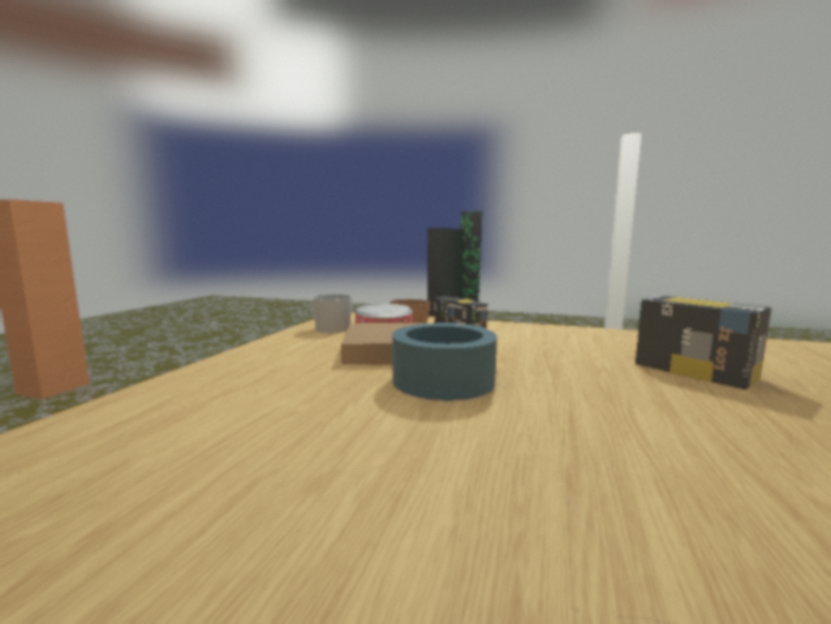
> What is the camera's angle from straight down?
79 degrees
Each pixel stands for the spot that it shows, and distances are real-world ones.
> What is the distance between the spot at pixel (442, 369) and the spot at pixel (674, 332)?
25.9cm
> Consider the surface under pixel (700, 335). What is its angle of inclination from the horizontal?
90 degrees
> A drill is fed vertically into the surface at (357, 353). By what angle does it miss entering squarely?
90 degrees
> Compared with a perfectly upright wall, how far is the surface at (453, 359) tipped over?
0 degrees
